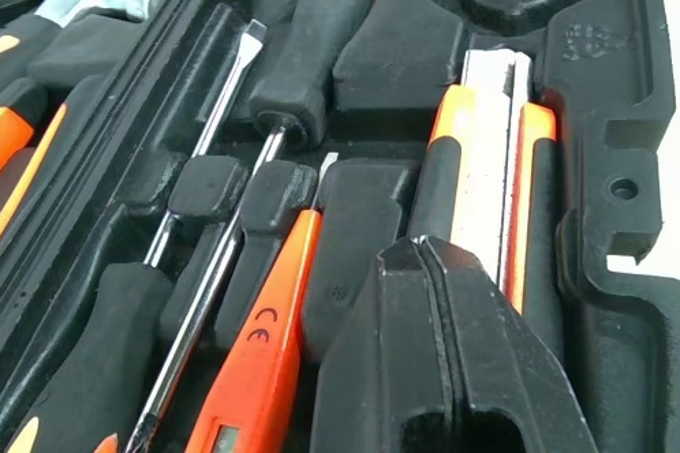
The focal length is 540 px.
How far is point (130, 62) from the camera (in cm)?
15.8
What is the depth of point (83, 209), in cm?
13.3
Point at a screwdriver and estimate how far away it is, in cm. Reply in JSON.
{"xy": [234, 445], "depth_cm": 9.2}
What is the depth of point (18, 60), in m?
0.189
